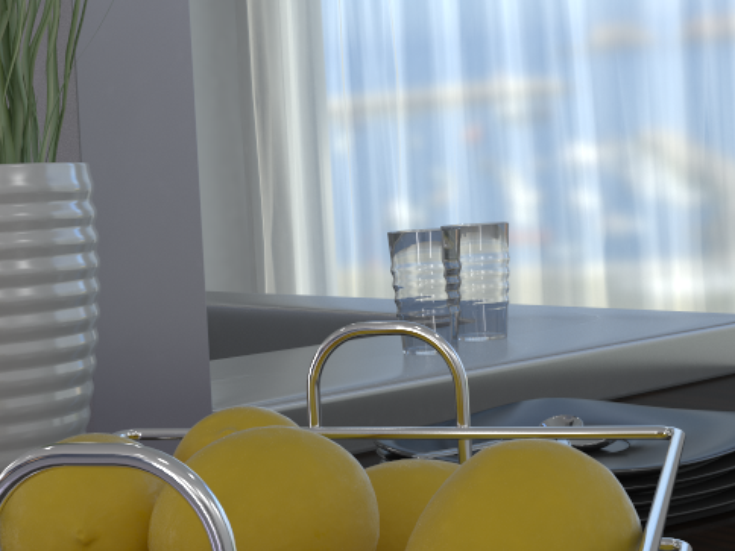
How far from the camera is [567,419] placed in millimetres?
979

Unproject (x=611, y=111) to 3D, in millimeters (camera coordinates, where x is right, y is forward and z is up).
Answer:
(785, 4332, 529)

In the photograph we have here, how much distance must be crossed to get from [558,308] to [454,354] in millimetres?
1265

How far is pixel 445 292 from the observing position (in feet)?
4.24

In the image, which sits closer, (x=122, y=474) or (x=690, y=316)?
(x=122, y=474)

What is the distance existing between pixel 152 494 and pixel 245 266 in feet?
19.1

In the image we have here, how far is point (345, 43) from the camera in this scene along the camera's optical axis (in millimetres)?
5325

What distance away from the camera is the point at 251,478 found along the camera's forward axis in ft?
1.11

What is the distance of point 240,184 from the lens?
20.2 ft

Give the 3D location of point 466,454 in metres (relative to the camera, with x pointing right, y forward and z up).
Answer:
(0.03, 0.44, -0.06)

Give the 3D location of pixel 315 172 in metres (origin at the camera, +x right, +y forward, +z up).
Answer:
(-0.22, 5.59, 0.43)

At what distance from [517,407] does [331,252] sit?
15.0 ft

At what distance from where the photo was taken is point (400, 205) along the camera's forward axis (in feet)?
17.2

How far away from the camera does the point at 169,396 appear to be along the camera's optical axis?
1012mm

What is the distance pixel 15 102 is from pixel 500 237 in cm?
65

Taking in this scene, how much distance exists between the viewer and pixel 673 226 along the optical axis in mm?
4235

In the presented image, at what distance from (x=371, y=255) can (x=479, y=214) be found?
0.65 meters

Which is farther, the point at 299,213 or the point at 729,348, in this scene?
the point at 299,213

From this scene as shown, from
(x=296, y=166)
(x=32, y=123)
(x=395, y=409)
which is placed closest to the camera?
(x=32, y=123)

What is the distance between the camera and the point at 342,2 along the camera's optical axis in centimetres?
533

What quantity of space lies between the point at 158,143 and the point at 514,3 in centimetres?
376

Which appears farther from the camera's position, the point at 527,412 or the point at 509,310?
the point at 509,310

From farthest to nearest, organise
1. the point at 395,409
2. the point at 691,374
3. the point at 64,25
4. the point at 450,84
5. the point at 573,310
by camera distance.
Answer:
the point at 450,84 → the point at 573,310 → the point at 691,374 → the point at 395,409 → the point at 64,25
